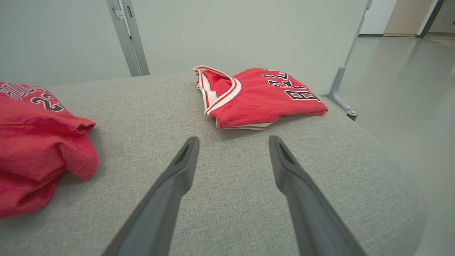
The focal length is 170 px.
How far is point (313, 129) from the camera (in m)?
0.28
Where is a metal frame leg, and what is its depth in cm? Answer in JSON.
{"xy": [337, 83], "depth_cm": 97.7}
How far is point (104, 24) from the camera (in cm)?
55.1
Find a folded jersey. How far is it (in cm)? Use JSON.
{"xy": [259, 96], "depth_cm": 29.1}
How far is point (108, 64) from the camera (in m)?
0.63
